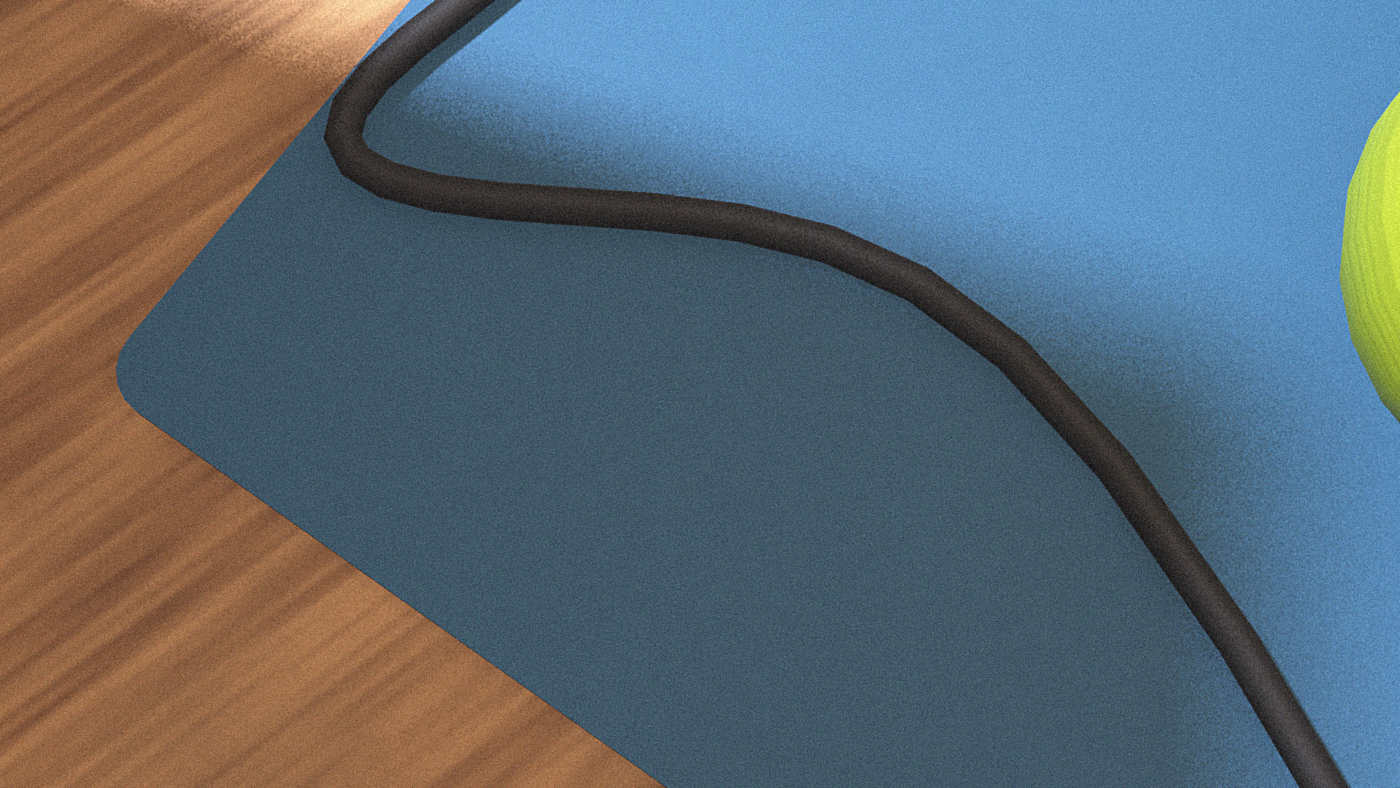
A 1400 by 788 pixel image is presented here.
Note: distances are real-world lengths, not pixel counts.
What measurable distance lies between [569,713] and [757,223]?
0.268 ft

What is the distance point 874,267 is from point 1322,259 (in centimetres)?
7.3

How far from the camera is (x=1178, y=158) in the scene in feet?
1.10

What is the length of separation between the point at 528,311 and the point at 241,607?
0.209 ft

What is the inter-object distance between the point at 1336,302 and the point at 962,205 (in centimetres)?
6.1

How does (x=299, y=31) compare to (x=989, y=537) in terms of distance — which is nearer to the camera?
(x=989, y=537)

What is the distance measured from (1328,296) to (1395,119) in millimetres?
46

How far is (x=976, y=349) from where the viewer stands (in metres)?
0.32

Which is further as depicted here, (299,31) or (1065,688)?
(299,31)

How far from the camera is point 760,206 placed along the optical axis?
333mm

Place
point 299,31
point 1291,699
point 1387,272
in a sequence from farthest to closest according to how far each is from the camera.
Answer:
point 299,31, point 1291,699, point 1387,272

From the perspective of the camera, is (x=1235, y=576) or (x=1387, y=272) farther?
(x=1235, y=576)

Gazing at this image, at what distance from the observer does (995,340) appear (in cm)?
31.9

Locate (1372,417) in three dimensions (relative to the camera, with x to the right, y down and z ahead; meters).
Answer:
(0.105, 0.004, 0.322)

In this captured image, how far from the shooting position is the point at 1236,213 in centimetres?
33.3

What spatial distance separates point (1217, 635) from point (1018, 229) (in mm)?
72

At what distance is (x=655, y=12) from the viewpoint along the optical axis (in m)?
0.34

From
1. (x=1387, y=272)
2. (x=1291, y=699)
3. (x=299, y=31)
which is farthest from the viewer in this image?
(x=299, y=31)

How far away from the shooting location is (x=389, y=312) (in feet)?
1.07

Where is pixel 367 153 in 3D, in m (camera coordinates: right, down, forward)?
(-0.053, -0.038, 0.329)

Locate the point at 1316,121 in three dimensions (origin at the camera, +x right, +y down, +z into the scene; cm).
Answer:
(10.1, -4.5, 33.8)

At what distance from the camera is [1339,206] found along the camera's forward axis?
333 millimetres

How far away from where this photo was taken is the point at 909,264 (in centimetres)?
32.4
